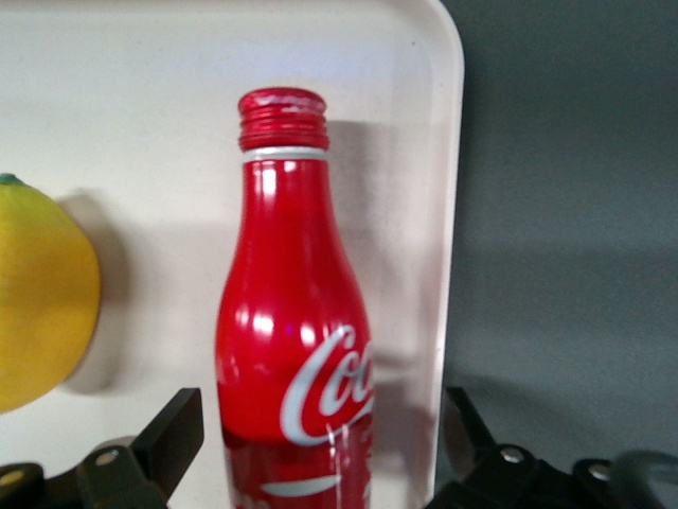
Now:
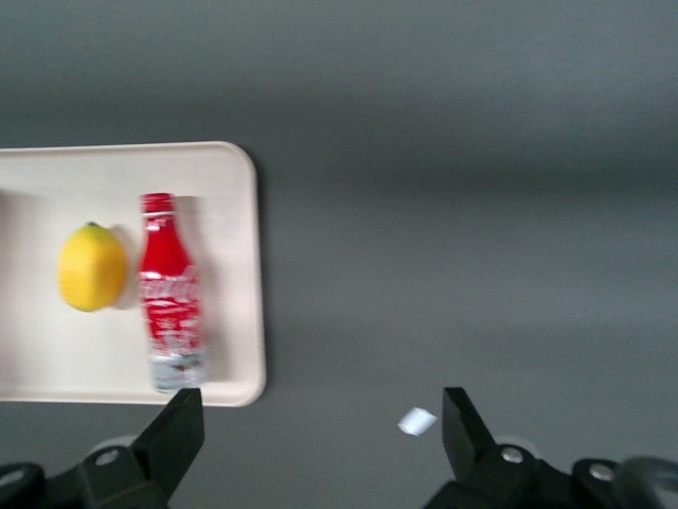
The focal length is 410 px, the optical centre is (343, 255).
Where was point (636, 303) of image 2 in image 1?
out of view
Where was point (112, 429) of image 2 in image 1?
out of view
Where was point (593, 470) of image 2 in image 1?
on the gripper
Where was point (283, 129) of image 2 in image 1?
out of view
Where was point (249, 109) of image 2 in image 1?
out of view
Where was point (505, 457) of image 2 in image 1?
on the gripper
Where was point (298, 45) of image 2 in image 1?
out of view
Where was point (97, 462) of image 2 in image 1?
on the gripper
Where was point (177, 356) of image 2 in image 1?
out of view
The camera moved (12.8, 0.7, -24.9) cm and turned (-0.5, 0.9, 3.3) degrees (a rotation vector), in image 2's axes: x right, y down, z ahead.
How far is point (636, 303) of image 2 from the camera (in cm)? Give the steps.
Match in image 1: out of view, so can't triangulate
Estimated depth ≈ 39.3 cm
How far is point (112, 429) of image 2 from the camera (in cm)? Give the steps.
Match in image 1: out of view, so can't triangulate
Estimated depth ≈ 44.3 cm
